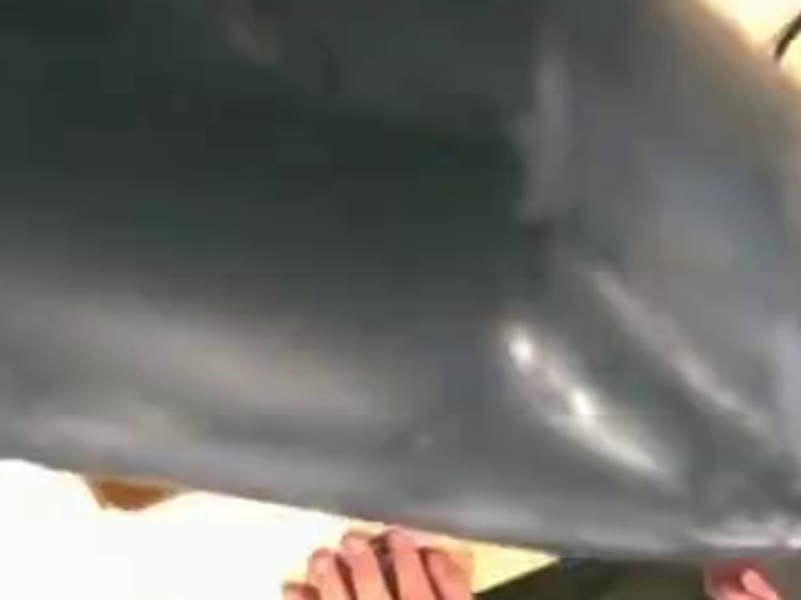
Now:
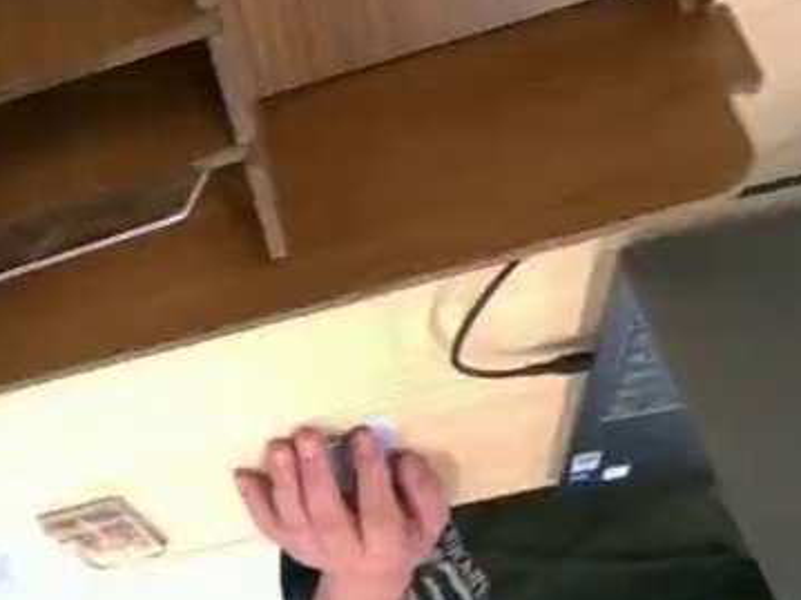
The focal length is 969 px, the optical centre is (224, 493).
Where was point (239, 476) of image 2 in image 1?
[288, 591]
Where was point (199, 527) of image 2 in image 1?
out of view
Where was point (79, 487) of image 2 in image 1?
out of view
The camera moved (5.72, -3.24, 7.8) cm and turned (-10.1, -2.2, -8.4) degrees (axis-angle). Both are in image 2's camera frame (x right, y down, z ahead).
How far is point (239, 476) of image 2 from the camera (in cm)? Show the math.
Match in image 1: (288, 591)
Lens distortion: small
Corrected for the turn = (288, 591) rotated by (10.1, 2.2, 8.4) degrees = (323, 431)
Shift in x = 323 - 239 = 84 px
Pixels from centre = 323 - 224 = 99 px
Depth = (focal length · move right - pixels from centre · move ahead) / shift = (969 · 5.72 - 99 · 7.8) / 84 = (5542.68 - 772.2) / 84 = 4770.48 / 84 = 56.8 cm
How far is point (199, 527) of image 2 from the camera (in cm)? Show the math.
Match in image 1: out of view, so can't triangulate
Depth by eye ≈ 64.2 cm
